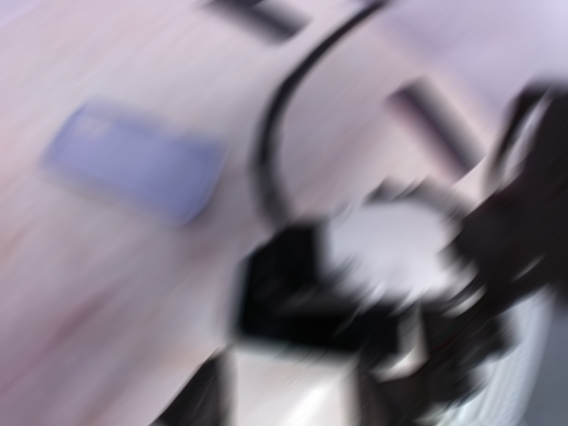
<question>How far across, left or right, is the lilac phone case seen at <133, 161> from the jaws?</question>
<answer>left by 5.0 inches</answer>
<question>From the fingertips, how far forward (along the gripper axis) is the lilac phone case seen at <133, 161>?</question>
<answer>about 6.8 inches</answer>
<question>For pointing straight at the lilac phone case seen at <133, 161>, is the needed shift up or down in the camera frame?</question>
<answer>up</answer>
